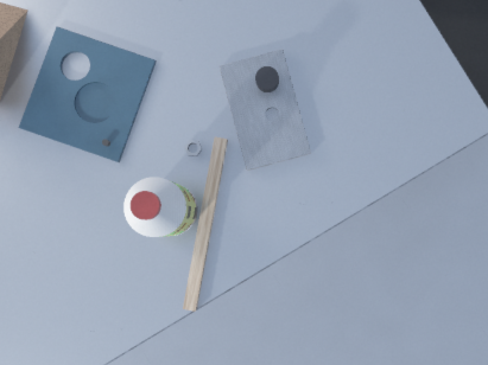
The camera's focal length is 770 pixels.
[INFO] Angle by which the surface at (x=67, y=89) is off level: 0°
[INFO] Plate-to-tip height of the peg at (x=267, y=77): 0.023 m
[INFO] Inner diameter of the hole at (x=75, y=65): 0.038 m
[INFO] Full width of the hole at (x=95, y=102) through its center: 0.053 m
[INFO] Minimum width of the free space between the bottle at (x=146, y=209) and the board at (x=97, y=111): 0.056 m
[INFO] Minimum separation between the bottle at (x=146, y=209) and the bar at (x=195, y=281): 0.005 m
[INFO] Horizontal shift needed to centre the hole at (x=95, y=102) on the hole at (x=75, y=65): 0.054 m
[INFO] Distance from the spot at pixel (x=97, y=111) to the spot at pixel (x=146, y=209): 0.239 m
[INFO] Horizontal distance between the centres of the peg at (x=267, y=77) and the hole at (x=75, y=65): 0.245 m
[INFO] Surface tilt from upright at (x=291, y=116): 90°
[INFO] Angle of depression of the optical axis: 85°
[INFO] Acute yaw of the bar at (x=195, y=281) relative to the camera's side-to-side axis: 80°
